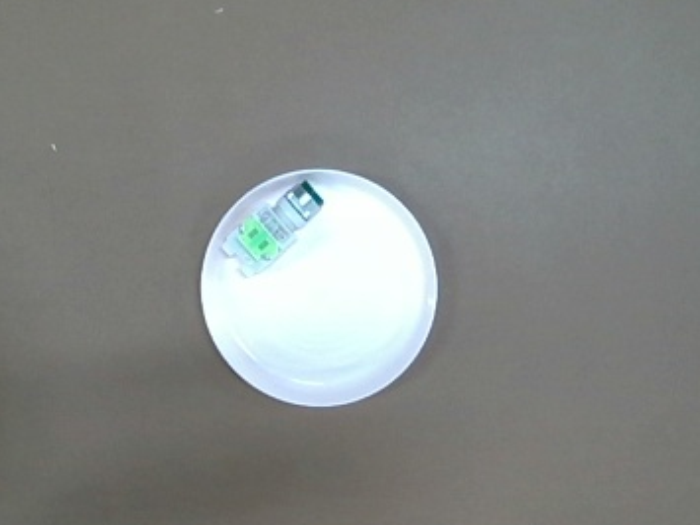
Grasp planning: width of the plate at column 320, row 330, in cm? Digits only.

18.5

